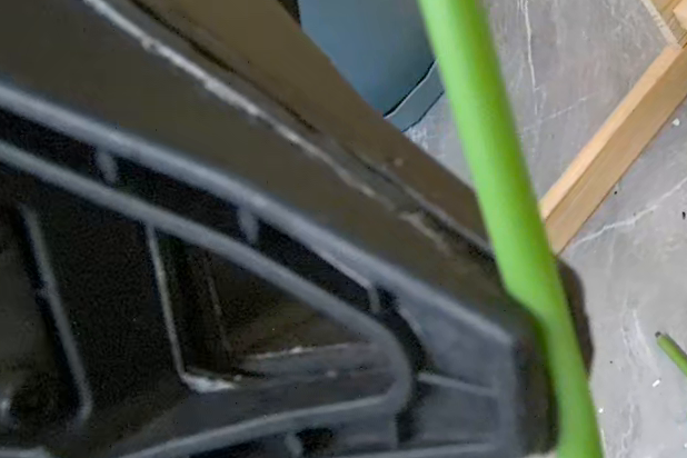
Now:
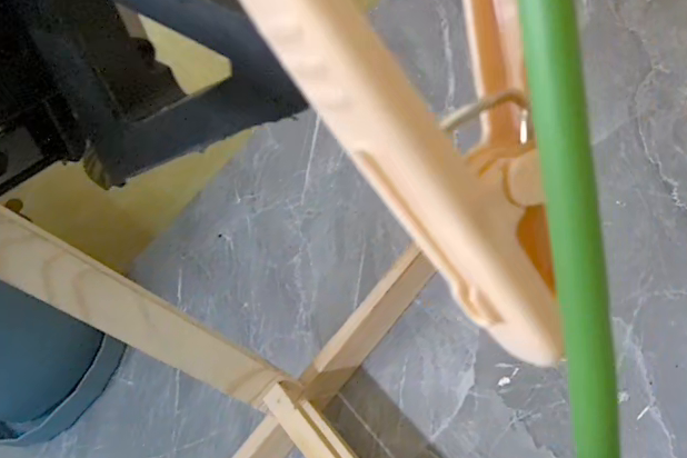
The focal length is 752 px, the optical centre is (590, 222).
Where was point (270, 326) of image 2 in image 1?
out of view
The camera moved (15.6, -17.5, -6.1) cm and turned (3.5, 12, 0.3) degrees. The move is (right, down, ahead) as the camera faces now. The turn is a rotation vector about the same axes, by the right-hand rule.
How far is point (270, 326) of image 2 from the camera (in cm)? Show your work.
Same point in image 1: out of view, so can't triangulate
Estimated depth ≈ 54.1 cm
